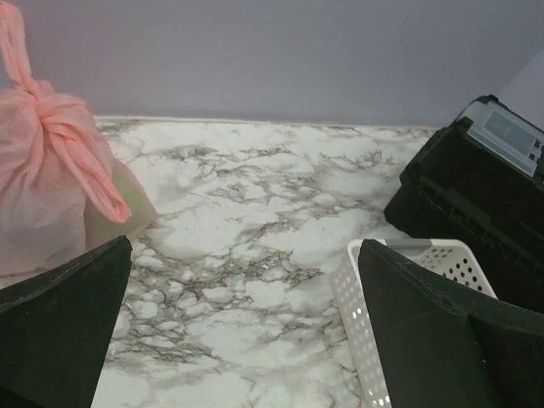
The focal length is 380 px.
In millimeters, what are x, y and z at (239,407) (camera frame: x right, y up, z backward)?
(-37, -230, -431)

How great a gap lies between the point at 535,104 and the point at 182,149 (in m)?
0.77

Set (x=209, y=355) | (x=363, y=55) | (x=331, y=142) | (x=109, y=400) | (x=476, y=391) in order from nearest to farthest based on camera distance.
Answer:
(x=476, y=391)
(x=109, y=400)
(x=209, y=355)
(x=363, y=55)
(x=331, y=142)

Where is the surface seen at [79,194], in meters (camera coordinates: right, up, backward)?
(-0.215, 0.011, -0.419)

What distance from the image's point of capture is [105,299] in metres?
0.12

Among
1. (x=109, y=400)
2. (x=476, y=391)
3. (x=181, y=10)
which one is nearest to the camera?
(x=476, y=391)

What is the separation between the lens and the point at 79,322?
0.11 m

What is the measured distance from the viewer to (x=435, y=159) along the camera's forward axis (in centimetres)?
57.3

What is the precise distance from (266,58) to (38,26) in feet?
1.12

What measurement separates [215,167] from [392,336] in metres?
0.55

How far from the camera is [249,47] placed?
2.054 feet

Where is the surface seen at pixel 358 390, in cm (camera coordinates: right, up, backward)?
(10.9, -23.5, -48.4)

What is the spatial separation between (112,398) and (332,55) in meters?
0.62

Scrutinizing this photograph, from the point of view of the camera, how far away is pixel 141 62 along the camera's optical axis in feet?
1.94

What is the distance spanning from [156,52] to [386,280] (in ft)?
1.88

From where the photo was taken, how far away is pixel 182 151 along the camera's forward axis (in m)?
0.65

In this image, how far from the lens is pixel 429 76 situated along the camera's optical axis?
31.57 inches

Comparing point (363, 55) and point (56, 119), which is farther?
point (363, 55)

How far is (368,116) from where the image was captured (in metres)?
0.85

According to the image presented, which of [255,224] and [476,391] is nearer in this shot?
[476,391]

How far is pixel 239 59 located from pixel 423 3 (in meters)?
0.33

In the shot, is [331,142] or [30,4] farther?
[331,142]

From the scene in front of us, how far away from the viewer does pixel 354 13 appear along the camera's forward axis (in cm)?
63.0
